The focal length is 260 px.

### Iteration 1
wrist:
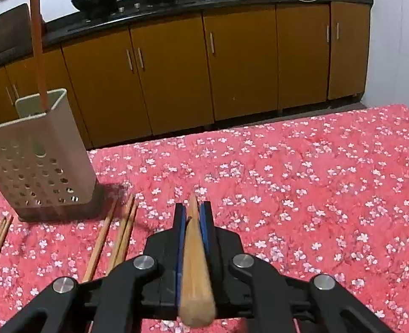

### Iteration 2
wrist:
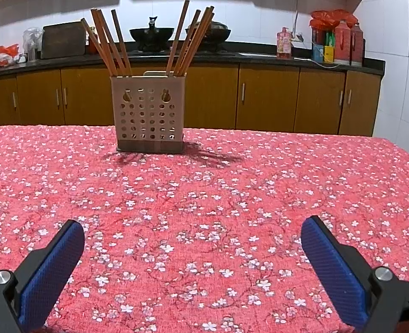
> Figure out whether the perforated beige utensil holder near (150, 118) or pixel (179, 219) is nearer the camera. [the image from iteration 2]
Pixel (179, 219).
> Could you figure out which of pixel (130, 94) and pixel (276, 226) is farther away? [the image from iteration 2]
Pixel (130, 94).
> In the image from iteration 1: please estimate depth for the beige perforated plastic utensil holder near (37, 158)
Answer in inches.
9.1 inches.
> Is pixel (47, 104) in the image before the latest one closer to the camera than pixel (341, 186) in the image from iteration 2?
Yes.
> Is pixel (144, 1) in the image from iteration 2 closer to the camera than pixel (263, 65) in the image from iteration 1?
No.
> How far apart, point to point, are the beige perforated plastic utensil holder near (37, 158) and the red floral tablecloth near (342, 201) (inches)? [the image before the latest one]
13.4 inches.
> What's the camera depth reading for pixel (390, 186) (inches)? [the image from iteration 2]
15.3 inches.
